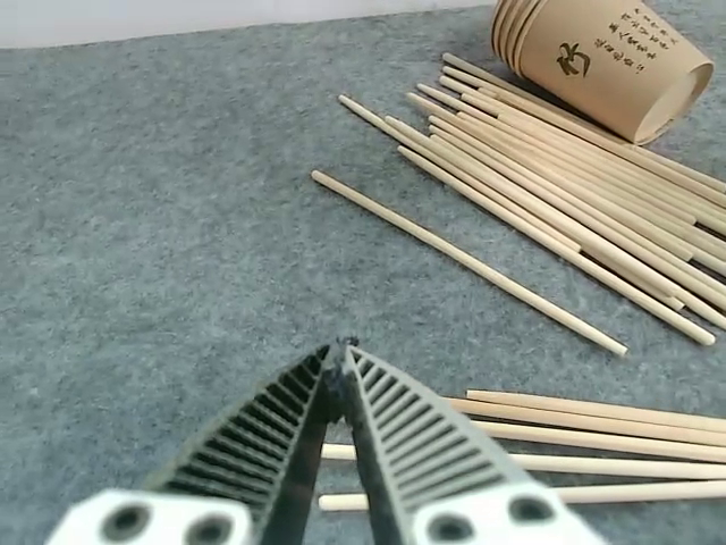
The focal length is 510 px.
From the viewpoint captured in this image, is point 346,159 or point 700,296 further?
point 346,159

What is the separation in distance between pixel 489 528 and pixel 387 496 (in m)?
0.019

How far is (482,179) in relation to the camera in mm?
293

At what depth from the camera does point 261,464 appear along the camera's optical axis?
0.290 ft

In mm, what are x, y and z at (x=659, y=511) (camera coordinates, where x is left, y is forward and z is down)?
(-109, 188, 88)

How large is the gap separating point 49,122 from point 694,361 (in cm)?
44.0

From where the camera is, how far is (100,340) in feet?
0.861

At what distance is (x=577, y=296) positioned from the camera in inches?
9.70

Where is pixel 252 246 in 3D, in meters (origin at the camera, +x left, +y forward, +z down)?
(0.062, 0.288, -0.014)

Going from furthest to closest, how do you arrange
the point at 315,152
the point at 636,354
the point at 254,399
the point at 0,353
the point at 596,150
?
the point at 315,152 → the point at 596,150 → the point at 0,353 → the point at 636,354 → the point at 254,399

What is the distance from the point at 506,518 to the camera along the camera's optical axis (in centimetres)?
7.3

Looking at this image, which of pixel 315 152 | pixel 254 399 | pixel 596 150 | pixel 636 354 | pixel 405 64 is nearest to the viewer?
pixel 254 399

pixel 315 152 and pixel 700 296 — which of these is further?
pixel 315 152

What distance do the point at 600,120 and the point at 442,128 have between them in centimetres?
9.2

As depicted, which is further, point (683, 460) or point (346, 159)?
point (346, 159)

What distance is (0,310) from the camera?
28.2cm

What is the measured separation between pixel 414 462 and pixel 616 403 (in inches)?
6.22

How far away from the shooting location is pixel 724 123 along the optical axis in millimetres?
308

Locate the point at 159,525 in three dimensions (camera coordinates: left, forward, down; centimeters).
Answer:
(2.9, 7.3, 3.6)

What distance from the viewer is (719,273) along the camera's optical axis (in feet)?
0.801

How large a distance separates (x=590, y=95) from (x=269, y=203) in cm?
19.6

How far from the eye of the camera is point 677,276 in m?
0.243

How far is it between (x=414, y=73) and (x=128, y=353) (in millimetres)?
268
